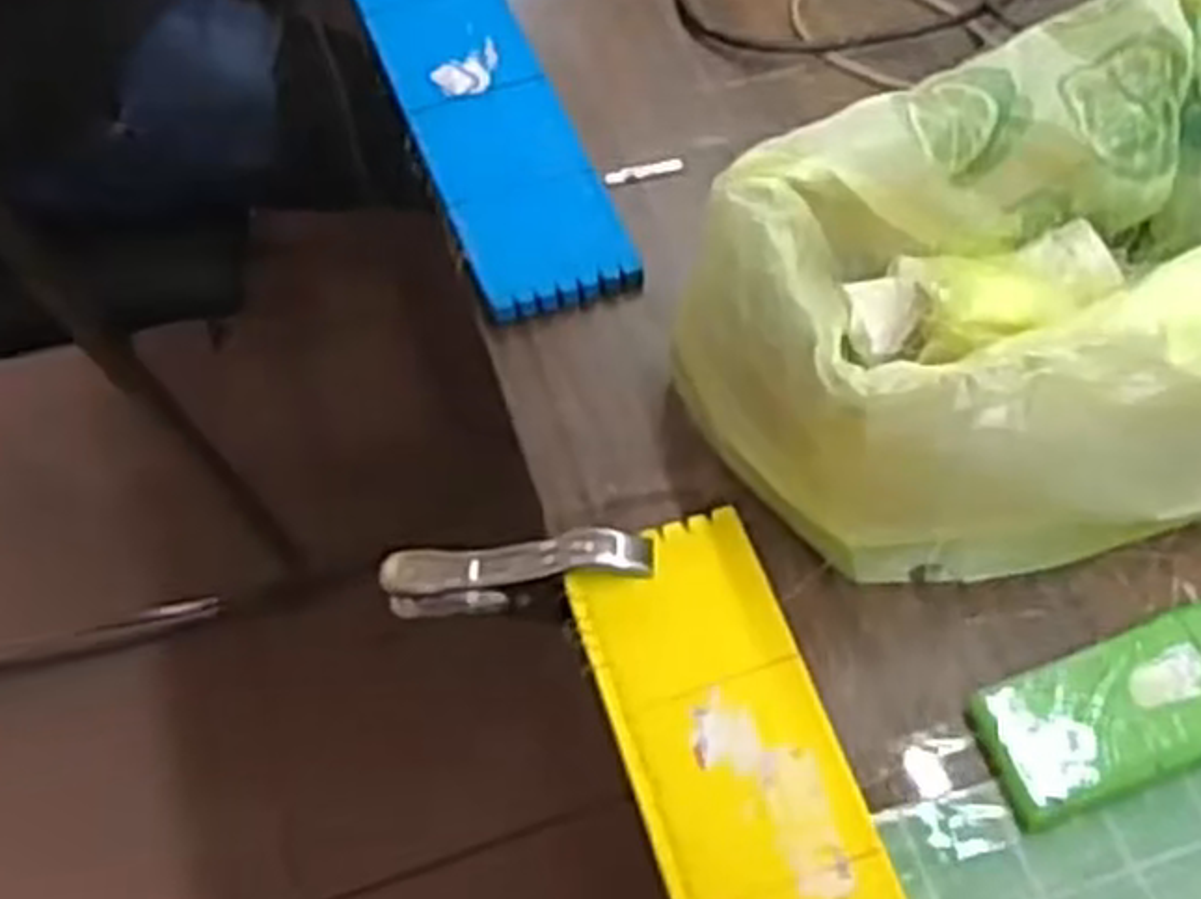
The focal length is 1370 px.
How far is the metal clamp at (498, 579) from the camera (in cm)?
59.5
